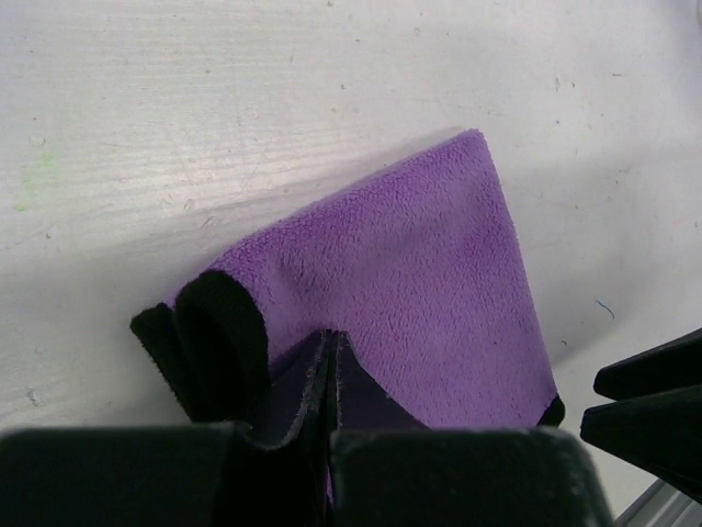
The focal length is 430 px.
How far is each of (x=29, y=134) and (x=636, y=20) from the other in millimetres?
338

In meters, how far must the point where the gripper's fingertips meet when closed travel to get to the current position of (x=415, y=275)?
0.042

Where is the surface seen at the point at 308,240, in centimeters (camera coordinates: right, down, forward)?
(-1.7, -0.9, 14.4)

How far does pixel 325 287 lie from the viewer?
0.148 m

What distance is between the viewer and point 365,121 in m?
0.168

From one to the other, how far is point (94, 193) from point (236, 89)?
56 millimetres

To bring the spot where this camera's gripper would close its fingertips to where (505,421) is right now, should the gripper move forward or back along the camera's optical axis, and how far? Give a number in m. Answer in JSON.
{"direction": "forward", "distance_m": 0.043}

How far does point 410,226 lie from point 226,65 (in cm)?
8.5

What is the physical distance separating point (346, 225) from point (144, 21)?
0.088 meters

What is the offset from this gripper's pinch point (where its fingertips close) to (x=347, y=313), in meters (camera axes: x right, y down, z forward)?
(0.004, -0.008, 0.005)

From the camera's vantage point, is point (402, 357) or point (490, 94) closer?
point (402, 357)

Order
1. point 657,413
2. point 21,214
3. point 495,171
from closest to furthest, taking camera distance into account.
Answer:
point 21,214, point 657,413, point 495,171

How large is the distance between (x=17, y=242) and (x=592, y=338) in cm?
27.3

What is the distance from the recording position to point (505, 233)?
0.626 feet

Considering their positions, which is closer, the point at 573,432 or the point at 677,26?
the point at 573,432

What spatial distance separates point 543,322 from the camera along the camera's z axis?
227 millimetres

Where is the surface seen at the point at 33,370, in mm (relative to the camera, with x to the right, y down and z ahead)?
(-88, 28, 114)

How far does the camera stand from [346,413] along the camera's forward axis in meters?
0.079

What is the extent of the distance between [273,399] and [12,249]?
0.084 m

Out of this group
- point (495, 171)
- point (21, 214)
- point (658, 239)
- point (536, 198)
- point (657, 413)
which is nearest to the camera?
point (21, 214)

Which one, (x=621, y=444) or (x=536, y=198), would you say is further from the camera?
(x=536, y=198)

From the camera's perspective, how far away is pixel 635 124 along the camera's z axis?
10.85 inches

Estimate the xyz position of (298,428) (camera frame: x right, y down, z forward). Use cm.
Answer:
(-1.0, 2.7, 7.1)

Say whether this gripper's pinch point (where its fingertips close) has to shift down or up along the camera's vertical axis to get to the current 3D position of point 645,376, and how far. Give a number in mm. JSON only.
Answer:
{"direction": "down", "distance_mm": 24}

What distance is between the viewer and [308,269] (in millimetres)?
144

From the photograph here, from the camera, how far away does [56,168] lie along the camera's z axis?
0.383ft

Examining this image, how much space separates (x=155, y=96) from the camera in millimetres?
129
